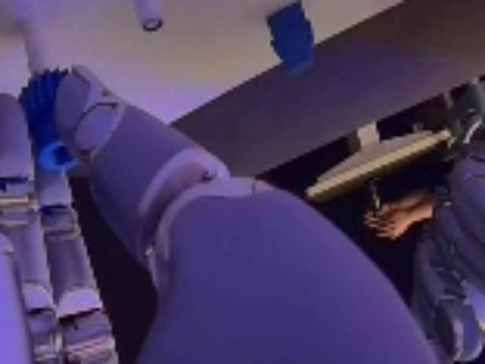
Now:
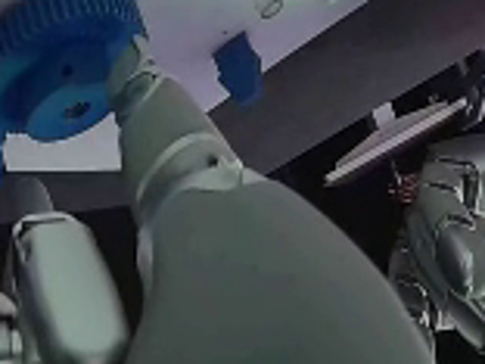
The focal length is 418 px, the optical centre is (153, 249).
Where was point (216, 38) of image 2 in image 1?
[273, 3]
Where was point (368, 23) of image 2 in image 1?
[398, 25]
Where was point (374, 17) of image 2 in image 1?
[405, 19]
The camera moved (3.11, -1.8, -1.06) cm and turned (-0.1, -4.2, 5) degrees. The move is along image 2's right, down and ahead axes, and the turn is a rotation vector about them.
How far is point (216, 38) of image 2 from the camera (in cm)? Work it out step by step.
Match in image 1: (273, 3)
Lens distortion: too large to triangulate
Estimated depth: about 18.0 cm
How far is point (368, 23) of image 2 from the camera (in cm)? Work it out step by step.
Match in image 1: (398, 25)
Lens distortion: too large to triangulate
Estimated depth: about 23.7 cm
